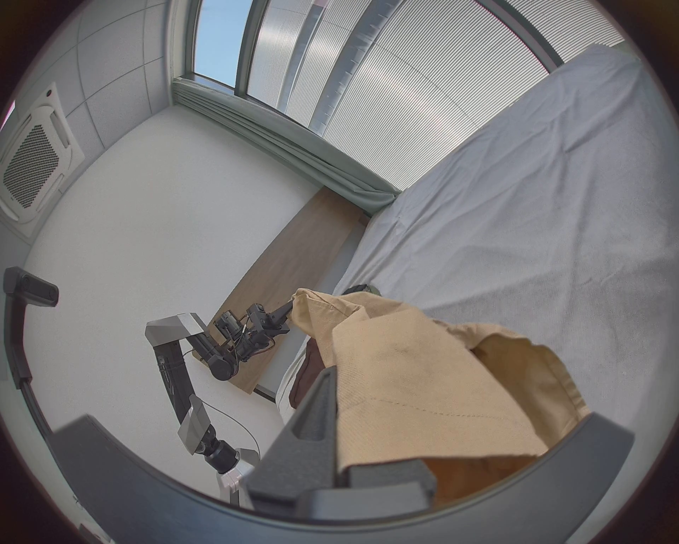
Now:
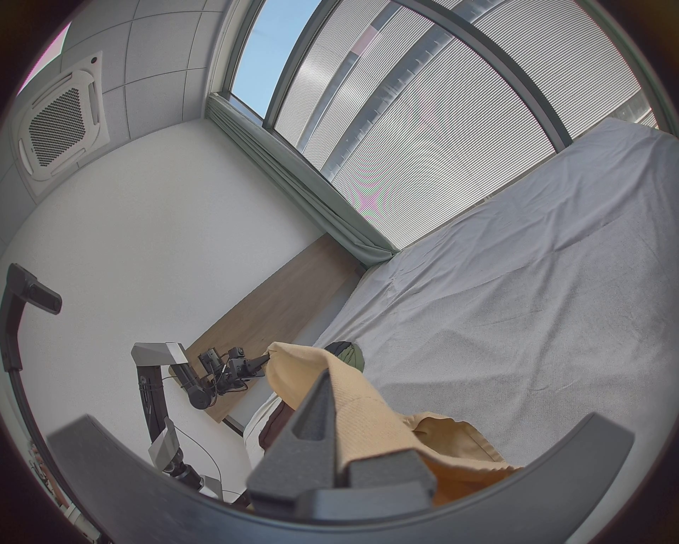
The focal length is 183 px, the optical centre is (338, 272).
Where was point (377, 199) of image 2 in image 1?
[371, 142]
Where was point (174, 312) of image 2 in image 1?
[187, 295]
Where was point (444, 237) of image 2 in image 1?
[446, 167]
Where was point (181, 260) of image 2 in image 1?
[182, 244]
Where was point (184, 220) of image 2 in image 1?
[177, 205]
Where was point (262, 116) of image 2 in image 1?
[232, 85]
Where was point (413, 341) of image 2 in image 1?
[432, 266]
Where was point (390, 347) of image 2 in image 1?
[408, 278]
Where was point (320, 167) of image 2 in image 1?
[307, 124]
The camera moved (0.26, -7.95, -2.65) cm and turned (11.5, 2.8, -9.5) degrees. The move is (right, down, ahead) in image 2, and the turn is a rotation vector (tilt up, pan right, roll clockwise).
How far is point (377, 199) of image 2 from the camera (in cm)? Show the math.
In image 1: (371, 142)
Lens distortion: too large to triangulate
Depth by eye ≈ 124.9 cm
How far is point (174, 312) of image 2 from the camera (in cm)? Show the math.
In image 1: (187, 295)
Lens distortion: too large to triangulate
Depth by eye ≈ 81.2 cm
